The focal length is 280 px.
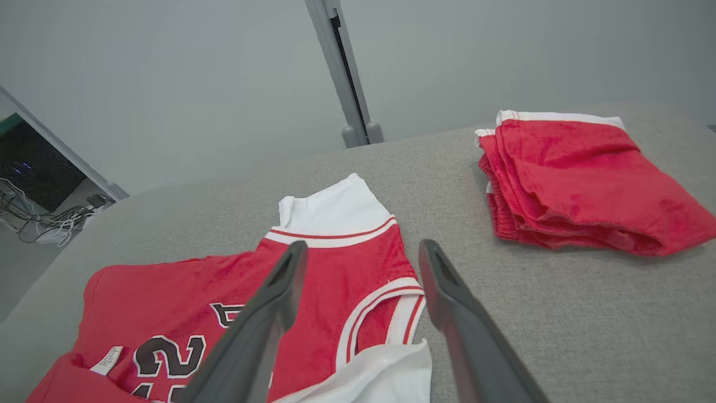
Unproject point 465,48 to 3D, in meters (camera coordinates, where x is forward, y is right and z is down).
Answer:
(0.586, 0.236, -0.327)

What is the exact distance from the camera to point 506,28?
0.55m

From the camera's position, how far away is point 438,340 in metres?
0.21

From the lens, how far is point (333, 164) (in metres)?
0.44

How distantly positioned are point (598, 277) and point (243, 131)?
83.4cm

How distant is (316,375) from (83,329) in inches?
12.32

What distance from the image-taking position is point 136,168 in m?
0.96

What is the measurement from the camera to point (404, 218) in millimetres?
302

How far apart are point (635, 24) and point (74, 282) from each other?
3.735 feet

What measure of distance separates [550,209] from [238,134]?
31.96 inches

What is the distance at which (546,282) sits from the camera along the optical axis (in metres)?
0.21

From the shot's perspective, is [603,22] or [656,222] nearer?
[656,222]

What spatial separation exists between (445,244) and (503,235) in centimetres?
5.2

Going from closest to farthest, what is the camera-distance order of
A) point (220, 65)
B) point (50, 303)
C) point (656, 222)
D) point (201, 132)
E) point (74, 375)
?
point (656, 222)
point (74, 375)
point (50, 303)
point (220, 65)
point (201, 132)

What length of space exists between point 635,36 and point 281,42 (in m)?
0.75

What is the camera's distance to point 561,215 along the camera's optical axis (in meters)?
0.20

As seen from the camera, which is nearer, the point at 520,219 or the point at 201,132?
the point at 520,219

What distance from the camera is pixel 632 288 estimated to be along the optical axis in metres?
0.19

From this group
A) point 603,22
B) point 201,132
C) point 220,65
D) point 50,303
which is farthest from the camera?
point 201,132

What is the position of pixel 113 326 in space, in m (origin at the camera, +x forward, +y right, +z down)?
(0.306, -0.280, 0.146)

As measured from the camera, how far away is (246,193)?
44.9cm

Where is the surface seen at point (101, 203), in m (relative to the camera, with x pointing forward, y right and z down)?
(1.280, -1.218, 0.016)
